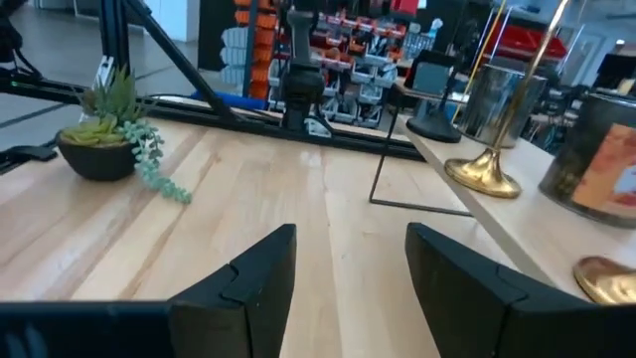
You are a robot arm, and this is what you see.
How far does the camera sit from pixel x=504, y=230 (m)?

0.217m

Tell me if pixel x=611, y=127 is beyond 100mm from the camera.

Yes

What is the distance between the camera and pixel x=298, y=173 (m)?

0.573m

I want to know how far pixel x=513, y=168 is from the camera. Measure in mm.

343mm

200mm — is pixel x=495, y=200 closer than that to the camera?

No

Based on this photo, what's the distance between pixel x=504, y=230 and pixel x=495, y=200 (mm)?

48mm

